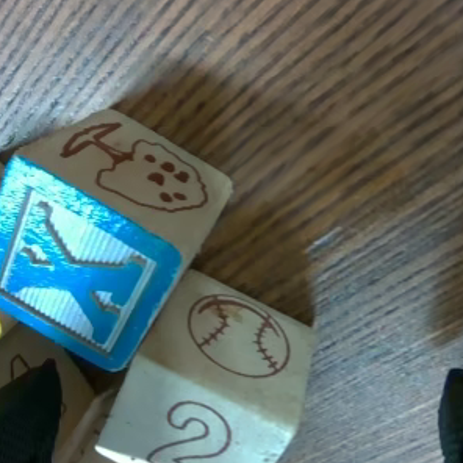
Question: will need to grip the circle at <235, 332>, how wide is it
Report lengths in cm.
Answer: Approximately 2.0 cm.

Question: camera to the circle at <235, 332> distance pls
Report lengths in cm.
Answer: Roughly 9.6 cm from the viewpoint.

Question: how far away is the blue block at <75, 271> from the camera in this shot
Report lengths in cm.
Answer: Around 7.9 cm.

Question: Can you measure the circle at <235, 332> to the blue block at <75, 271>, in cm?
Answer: roughly 3.3 cm

